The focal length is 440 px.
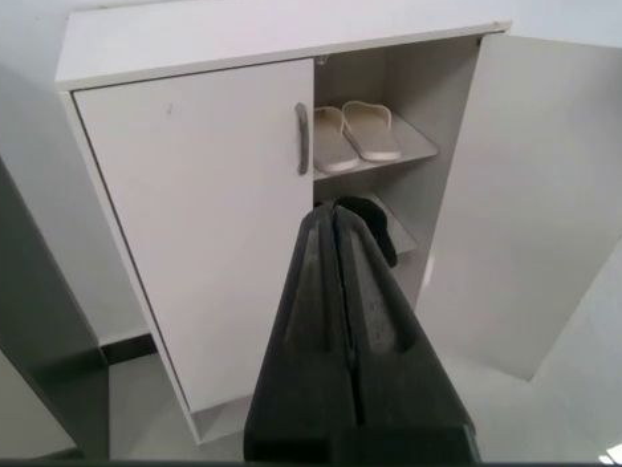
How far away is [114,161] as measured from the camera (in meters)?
0.442

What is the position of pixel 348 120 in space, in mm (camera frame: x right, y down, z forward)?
(59, -186, 724)

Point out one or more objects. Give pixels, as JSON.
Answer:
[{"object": "black slippers", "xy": [379, 227]}]

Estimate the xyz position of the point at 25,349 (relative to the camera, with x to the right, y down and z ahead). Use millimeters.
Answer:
(-411, 167, 611)

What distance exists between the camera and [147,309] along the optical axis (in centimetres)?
59.2

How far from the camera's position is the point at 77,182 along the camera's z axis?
0.738m

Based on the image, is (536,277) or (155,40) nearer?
(155,40)

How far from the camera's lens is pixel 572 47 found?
50.1 centimetres

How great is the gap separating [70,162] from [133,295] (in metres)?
0.332

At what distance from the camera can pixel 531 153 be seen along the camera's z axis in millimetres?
591

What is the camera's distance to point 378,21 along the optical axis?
1.706ft

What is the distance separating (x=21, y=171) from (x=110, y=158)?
0.370 m

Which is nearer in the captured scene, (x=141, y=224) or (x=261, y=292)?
(x=141, y=224)

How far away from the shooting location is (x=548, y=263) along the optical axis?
2.217 feet

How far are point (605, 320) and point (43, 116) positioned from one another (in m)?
1.344

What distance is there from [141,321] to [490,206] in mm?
774

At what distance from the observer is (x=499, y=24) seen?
521mm

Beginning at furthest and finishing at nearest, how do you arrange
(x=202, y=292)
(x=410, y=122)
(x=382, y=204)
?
(x=382, y=204) > (x=410, y=122) > (x=202, y=292)
